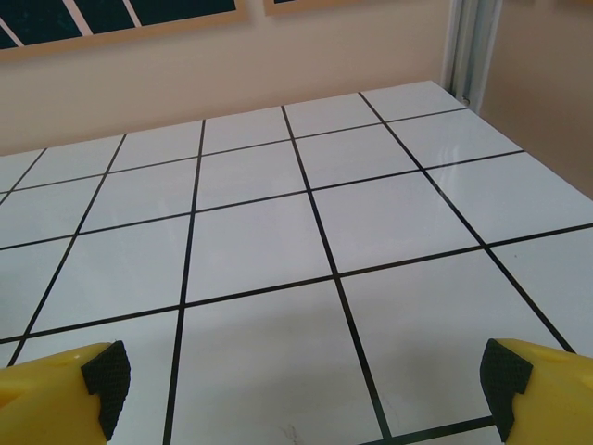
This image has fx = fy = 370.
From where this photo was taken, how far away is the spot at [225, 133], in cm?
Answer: 42
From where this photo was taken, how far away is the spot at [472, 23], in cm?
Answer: 42
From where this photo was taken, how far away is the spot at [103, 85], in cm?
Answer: 43
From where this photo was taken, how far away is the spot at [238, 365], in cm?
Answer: 20
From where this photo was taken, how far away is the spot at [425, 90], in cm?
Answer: 45
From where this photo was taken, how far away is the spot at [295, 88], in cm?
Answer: 46
